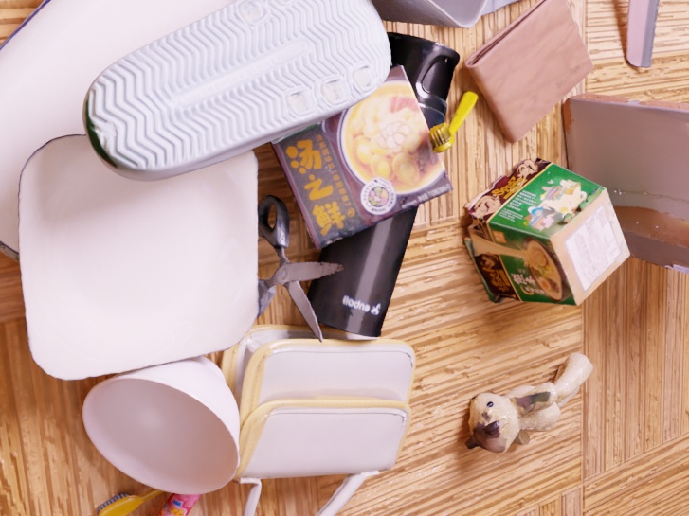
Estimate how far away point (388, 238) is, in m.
0.682
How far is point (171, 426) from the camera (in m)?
0.605
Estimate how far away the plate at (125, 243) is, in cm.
59.0
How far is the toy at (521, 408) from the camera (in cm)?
86.4
